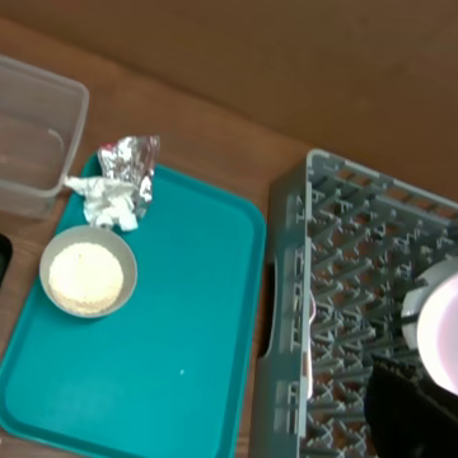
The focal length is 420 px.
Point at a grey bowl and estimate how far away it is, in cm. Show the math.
Position in the image: (84, 234)
Edges: (40, 271), (136, 271)
Span in the image = 136 - 40 = 96 px
True span ≈ 12.2 cm
Distance from the camera = focal length · true span / span in the image = 420 · 12.2 / 96 = 53.4 cm
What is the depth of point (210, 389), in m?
0.548
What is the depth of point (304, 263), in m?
0.565
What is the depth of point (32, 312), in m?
0.517
